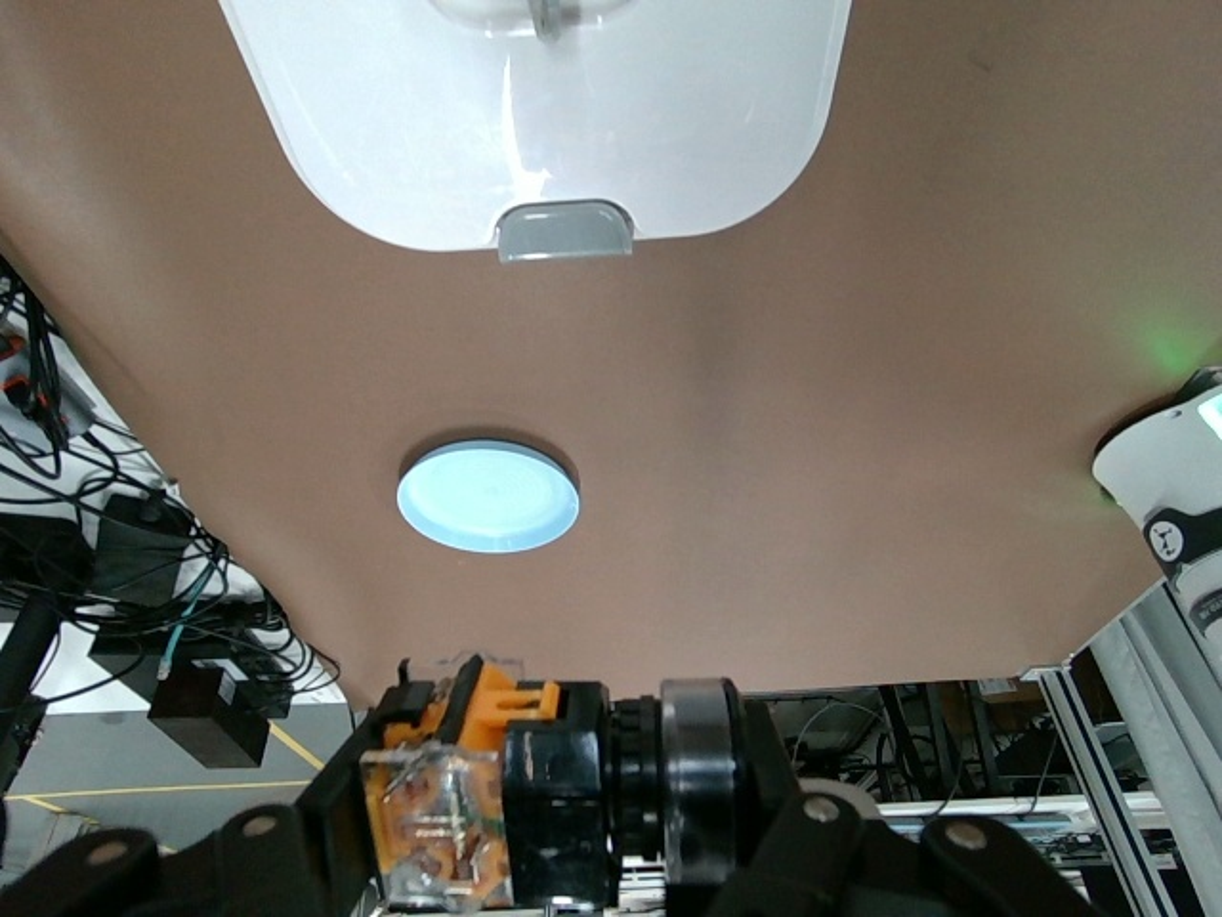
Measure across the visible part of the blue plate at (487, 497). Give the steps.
Physical size ~ 18.6 cm
Opposite edges: (398, 496), (579, 496)
Size in pixels = 579 - 398 = 181 px
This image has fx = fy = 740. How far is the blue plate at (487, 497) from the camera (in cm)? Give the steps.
Depth = focal length * physical size / size in pixels = 740 * 18.6 / 181 = 76.0 cm
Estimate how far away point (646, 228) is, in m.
0.351
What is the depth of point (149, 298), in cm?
56.1
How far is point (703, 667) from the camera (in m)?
1.178
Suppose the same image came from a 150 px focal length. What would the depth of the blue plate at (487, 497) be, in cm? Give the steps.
Depth = focal length * physical size / size in pixels = 150 * 18.6 / 181 = 15.4 cm
